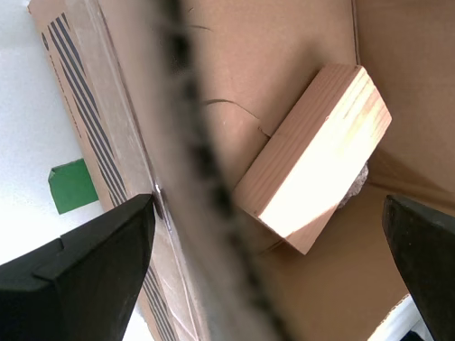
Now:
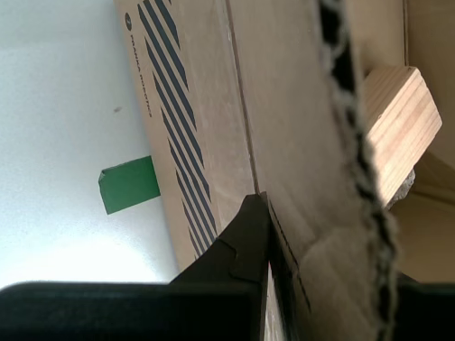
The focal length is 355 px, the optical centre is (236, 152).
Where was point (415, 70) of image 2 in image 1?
[361, 69]
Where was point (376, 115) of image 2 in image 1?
[323, 117]
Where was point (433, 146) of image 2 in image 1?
[385, 141]
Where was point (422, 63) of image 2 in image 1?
[370, 58]
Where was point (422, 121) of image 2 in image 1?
[370, 118]
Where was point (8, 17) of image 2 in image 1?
out of view
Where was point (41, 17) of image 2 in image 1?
out of view
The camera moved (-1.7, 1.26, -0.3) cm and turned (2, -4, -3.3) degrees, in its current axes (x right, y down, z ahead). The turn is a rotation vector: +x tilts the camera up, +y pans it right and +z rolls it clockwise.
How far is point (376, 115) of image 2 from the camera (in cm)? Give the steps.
Match in image 1: (323, 117)
Lens distortion: small
Corrected for the turn = (323, 117) rotated by (-2, 4, 3.3) degrees = (351, 135)
Disparity in x = 351 - 376 = -25 px
Pixels from centre = 351 - 236 = 115 px
Depth = (focal length * move right - pixels from centre * move ahead) / disparity = (355 * (-1.7) - 115 * (-0.3)) / (-25) = (-603.5 - (-34.5)) / (-25) = -569 / (-25) = 22.8 cm
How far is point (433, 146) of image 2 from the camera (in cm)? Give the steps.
Match in image 1: (385, 141)
Lens distortion: small
Corrected for the turn = (385, 141) rotated by (-2, 4, 3.3) degrees = (415, 163)
Disparity in x = 415 - 433 = -18 px
Pixels from centre = 415 - 236 = 179 px
Depth = (focal length * move right - pixels from centre * move ahead) / disparity = (355 * (-1.7) - 179 * (-0.3)) / (-18) = (-603.5 - (-53.7)) / (-18) = -549.8 / (-18) = 30.5 cm
